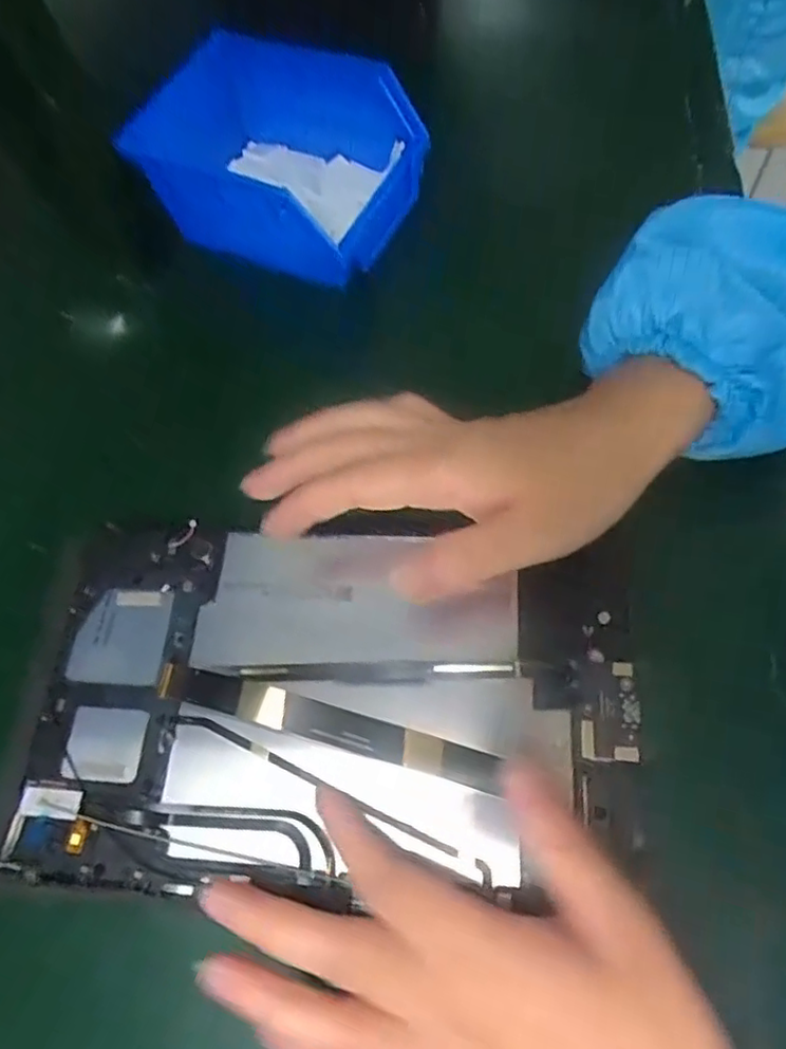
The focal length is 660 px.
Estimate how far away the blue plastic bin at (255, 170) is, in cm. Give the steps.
Edge pixels: (132, 117), (415, 203)
Actual size ≈ 17.5 cm
Size in pixels = sqrt((415 - 132)^2 + (203 - 117)^2) = 296 px
Depth = focal length * actual size / size in pixels = 660 * 17.5 / 296 = 39.0 cm
